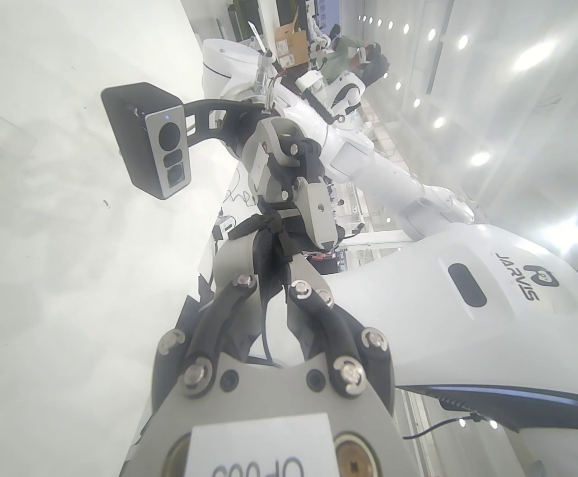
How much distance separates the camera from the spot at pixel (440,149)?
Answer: About 4.373 metres.
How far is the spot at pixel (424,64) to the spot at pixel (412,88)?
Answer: Looks like 0.474 metres.
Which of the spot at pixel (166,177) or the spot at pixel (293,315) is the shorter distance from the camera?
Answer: The spot at pixel (293,315), by the look of it.
